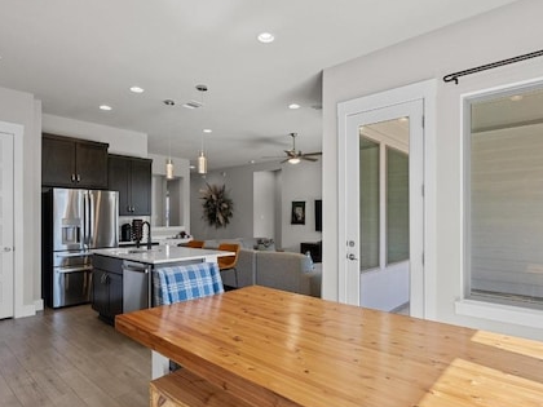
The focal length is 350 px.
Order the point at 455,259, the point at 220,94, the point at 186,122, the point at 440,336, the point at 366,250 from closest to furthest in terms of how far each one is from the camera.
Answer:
the point at 440,336 < the point at 455,259 < the point at 366,250 < the point at 220,94 < the point at 186,122

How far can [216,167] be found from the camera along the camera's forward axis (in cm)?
1040

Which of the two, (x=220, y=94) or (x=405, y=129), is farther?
(x=220, y=94)

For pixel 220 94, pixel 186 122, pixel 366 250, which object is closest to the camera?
pixel 366 250

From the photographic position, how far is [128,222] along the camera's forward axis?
21.0 feet

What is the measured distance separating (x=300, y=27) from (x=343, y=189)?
1.41 meters

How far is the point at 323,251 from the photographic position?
11.3ft

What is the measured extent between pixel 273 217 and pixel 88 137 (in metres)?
5.26

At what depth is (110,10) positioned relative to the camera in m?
2.64

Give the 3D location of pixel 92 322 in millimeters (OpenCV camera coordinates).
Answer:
(-2162, 1449, 4269)

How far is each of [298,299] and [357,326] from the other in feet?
1.94

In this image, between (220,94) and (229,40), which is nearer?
(229,40)

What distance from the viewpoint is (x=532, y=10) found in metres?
2.34

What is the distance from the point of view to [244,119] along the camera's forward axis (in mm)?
5459

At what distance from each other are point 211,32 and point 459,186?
2.29 metres

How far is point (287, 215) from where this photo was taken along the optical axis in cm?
904

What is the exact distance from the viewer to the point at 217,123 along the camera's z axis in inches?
224

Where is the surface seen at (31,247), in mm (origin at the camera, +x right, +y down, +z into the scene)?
(-3082, 575, 4615)

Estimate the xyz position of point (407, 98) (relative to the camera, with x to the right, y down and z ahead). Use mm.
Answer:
(1137, -864, 2896)

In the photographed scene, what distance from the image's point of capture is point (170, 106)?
15.9ft

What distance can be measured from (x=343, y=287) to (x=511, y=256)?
1376mm

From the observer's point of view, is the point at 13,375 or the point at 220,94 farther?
the point at 220,94

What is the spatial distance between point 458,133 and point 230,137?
15.3ft
